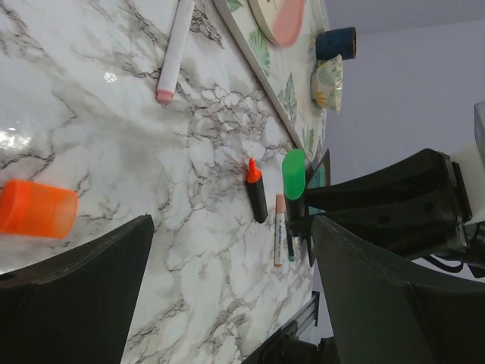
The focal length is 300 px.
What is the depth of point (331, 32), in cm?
63.2
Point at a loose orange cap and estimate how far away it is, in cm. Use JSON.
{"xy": [36, 208], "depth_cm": 14.3}
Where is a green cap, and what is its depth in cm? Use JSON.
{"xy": [293, 174], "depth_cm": 22.1}
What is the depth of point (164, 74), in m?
0.229
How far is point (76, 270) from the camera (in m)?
0.084
